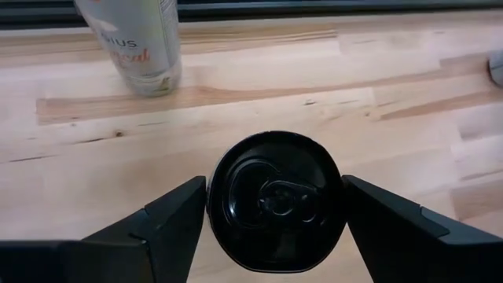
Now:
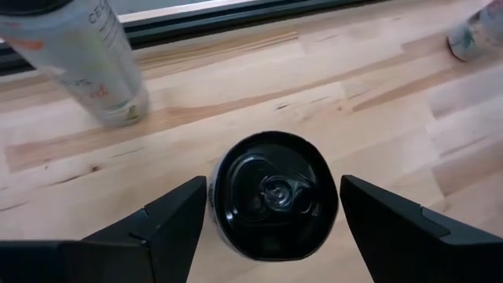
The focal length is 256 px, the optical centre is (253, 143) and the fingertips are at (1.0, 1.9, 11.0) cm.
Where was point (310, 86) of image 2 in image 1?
[342, 87]
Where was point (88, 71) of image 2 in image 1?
[138, 32]
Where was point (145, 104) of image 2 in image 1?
[177, 79]
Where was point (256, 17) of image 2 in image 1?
[296, 9]
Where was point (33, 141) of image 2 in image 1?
[64, 97]
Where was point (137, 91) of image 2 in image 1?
[174, 63]
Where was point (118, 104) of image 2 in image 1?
[154, 73]
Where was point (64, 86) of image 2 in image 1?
[108, 46]
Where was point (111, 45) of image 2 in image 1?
[165, 9]
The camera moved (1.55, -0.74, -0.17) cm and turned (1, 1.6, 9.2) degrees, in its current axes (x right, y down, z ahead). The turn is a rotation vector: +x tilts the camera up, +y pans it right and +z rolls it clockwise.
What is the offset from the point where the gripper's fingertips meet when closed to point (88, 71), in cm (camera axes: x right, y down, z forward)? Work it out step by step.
In image 1: (138, 32)
Lens distortion: small
Corrected for the turn = (138, 32) rotated by (-1, -1.6, -9.2) degrees = (114, 56)
Shift in x = 114 - 88 = 26 px
Pixels from centre = 114 - 253 = -139 px
Depth = (focal length * move right - pixels from centre * move ahead) / shift = (256 * 1.55 - (-139) * (-0.17)) / 26 = (396.8 - 23.63) / 26 = 373.17 / 26 = 14.4 cm
Right of the camera = (x - centre x) * depth / focal length = (88 - 253) * 14.4 / 256 = -9.3 cm
Down from the camera = (y - centre y) * depth / focal length = (71 - 143) * 14.4 / 256 = -4.0 cm
From the fingertips = (right, down, depth) - fingertips = (-9.3, -4.0, 14.4) - (1.0, 1.9, 11.0) = (-10.3, -5.9, 3.4) cm
Between the fingers? no
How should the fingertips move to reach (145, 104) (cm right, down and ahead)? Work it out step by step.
In image 1: (177, 79)
Lens distortion: small
Corrected for the turn = (177, 79) rotated by (-1, -1.6, -9.2) degrees = (161, 97)
Shift in x = 161 - 145 = 16 px
Pixels from centre = 161 - 253 = -92 px
Depth = (focal length * move right - pixels from centre * move ahead) / shift = (256 * 1.55 - (-92) * (-0.17)) / 16 = (396.8 - 15.64) / 16 = 381.16 / 16 = 23.8 cm
Right of the camera = (x - centre x) * depth / focal length = (145 - 253) * 23.8 / 256 = -10.0 cm
Down from the camera = (y - centre y) * depth / focal length = (104 - 143) * 23.8 / 256 = -3.6 cm
From the fingertips = (right, down, depth) - fingertips = (-10.0, -3.6, 23.8) - (1.0, 1.9, 11.0) = (-11.0, -5.5, 12.8) cm
Between the fingers? no
